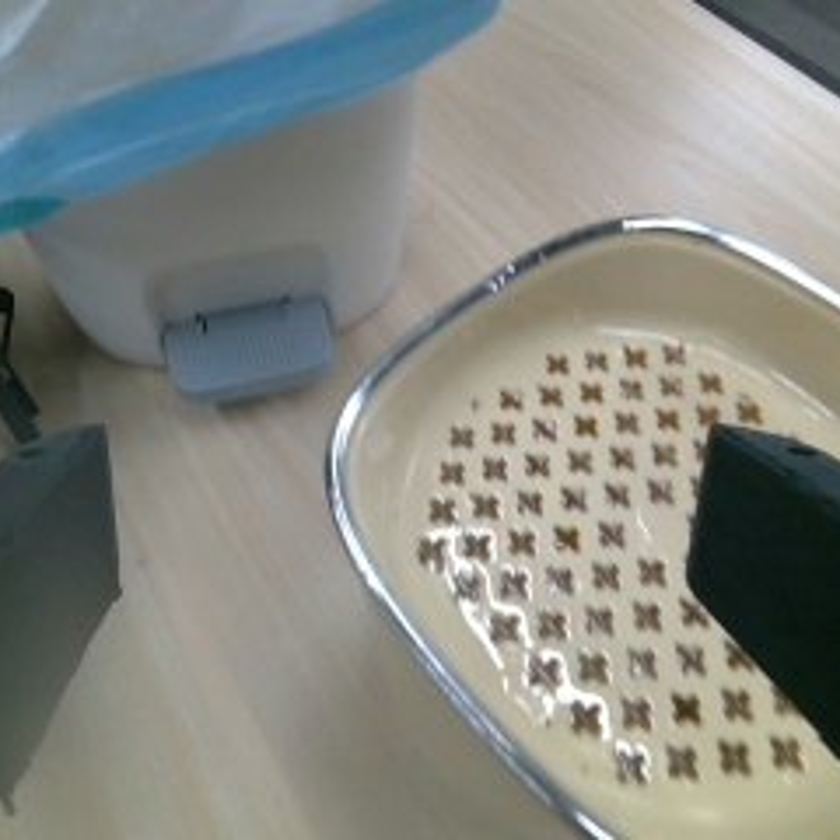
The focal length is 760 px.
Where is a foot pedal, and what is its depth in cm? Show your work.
Pixel: (246, 351)
Edges: (168, 367), (329, 335)
Apparent size = √((329 - 168)² + (367 - 335)²) = 164 px
Actual size ≈ 6.7 cm
Depth = focal length × actual size / apparent size = 760 × 6.7 / 164 = 31.0 cm
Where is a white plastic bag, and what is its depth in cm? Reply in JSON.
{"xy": [22, 103], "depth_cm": 17.9}
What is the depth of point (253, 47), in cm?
18.2
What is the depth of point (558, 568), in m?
0.184
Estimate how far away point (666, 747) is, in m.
0.163
